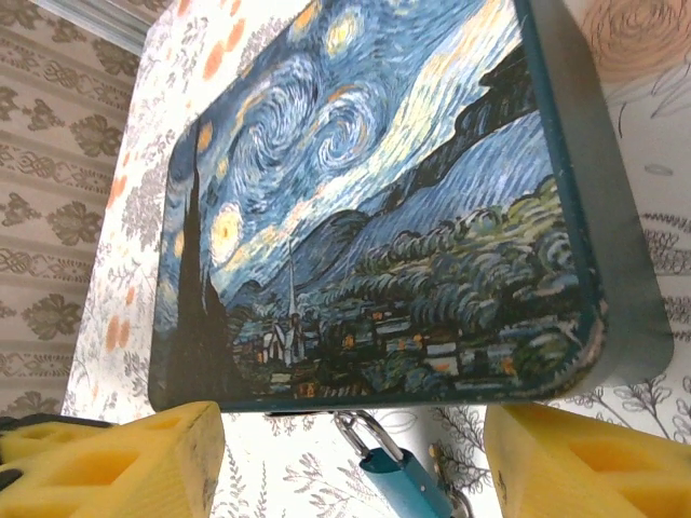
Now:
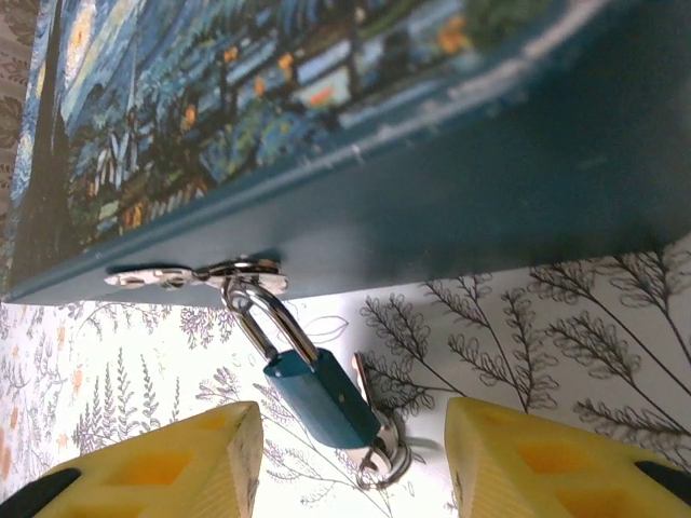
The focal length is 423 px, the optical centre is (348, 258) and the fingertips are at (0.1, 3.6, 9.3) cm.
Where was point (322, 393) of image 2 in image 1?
[410, 486]
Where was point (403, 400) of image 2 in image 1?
[469, 481]
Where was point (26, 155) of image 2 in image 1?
[169, 300]
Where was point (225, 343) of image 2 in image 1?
[307, 432]
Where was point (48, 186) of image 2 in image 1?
[204, 336]
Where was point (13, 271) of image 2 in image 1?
[169, 392]
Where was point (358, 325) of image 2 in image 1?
[426, 419]
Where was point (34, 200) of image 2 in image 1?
[187, 341]
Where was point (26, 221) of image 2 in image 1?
[179, 356]
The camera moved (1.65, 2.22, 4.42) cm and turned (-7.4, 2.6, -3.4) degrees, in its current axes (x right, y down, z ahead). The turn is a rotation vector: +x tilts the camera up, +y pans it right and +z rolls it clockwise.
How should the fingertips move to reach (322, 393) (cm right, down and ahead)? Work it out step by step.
Same point in image 1: (410, 486)
Lens distortion: small
Without the rotation = (410, 486) rotated by (7.4, -2.6, 3.4) degrees = (376, 421)
Parallax in x = 376 - 322 = 54 px
Pixels from centre = 376 - 348 = 28 px
Depth = (focal length × move right - pixels from centre × move ahead) / parallax = (423 × 1.65 - 28 × 4.42) / 54 = (697.95 - 123.76) / 54 = 574.19 / 54 = 10.6 cm
Right of the camera = (x - centre x) × depth / focal length = (322 - 348) × 10.6 / 423 = -0.7 cm
Down from the camera = (y - centre y) × depth / focal length = (393 - 258) × 10.6 / 423 = 3.4 cm
From the fingertips = (right, down, depth) - fingertips = (-0.7, 3.4, 10.6) - (0.1, 3.6, 9.3) = (-0.8, -0.2, 1.3) cm
Would the fingertips close on that exact spot? maybe
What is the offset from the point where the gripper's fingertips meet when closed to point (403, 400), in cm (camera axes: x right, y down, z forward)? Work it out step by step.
Same point in image 1: (469, 481)
Lens distortion: small
Without the rotation = (469, 481) rotated by (7.4, -2.6, 3.4) degrees = (431, 419)
Parallax in x = 431 - 403 = 28 px
Pixels from centre = 431 - 348 = 83 px
Depth = (focal length × move right - pixels from centre × move ahead) / parallax = (423 × 1.65 - 83 × 4.42) / 28 = (697.95 - 366.86) / 28 = 331.09 / 28 = 11.8 cm
Right of the camera = (x - centre x) × depth / focal length = (403 - 348) × 11.8 / 423 = 1.5 cm
Down from the camera = (y - centre y) × depth / focal length = (400 - 258) × 11.8 / 423 = 4.0 cm
From the fingertips = (right, down, depth) - fingertips = (1.5, 4.0, 11.8) - (0.1, 3.6, 9.3) = (1.4, 0.4, 2.5) cm
Would the fingertips close on that exact spot? no
